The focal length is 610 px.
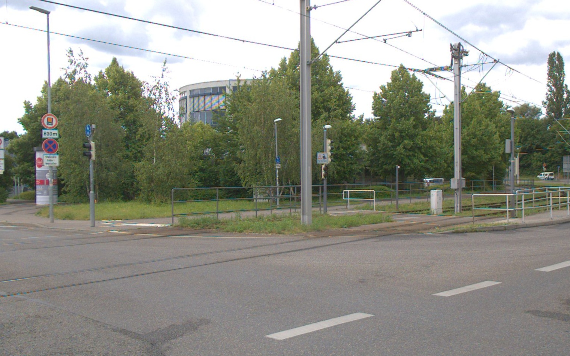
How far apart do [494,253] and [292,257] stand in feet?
13.9

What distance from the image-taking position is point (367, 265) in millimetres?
11115

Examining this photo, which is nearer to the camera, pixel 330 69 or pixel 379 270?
pixel 379 270

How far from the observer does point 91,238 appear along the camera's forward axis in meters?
18.6

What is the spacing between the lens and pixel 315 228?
19.6 m

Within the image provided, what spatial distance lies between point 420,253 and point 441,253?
0.43m

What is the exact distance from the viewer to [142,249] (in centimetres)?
1479

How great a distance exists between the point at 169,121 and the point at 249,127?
4.71 m

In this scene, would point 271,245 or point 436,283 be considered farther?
point 271,245

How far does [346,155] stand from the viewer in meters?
48.4

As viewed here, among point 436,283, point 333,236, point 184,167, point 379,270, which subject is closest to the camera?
point 436,283

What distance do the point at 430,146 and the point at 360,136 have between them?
6787 mm

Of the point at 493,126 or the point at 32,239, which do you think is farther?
the point at 493,126

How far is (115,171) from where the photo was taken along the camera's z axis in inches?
1634

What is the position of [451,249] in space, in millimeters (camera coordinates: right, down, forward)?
(3740, 1537, 13411)

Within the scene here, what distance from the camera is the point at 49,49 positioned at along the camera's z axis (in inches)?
963

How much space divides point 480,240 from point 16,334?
11.7 m

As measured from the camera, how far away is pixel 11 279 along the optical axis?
10.6m

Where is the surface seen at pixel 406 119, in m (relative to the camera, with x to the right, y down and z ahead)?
(10.39, -4.79, 51.26)

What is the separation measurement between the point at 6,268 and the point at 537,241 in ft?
39.2

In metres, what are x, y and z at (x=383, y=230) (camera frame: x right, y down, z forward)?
(3.13, 1.60, 19.07)

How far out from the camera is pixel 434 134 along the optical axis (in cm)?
5058

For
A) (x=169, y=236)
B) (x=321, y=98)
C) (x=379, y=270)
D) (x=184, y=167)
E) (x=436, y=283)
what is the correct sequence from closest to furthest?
(x=436, y=283), (x=379, y=270), (x=169, y=236), (x=184, y=167), (x=321, y=98)
